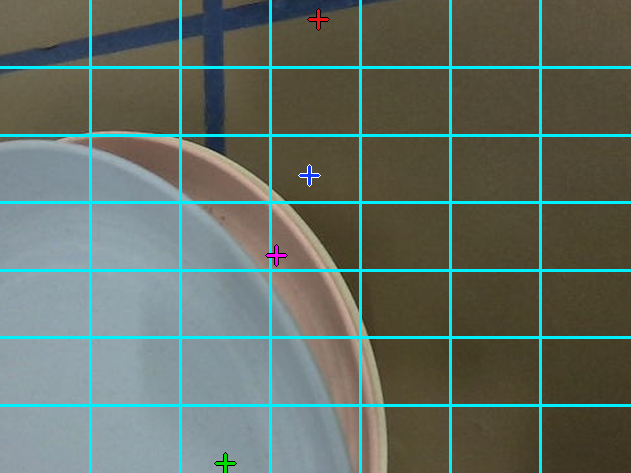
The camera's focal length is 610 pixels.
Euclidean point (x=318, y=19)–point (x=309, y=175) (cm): 6.3
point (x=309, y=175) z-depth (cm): 24.3
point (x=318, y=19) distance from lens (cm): 24.3
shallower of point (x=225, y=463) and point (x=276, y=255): point (x=225, y=463)
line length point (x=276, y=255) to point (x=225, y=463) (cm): 7.2
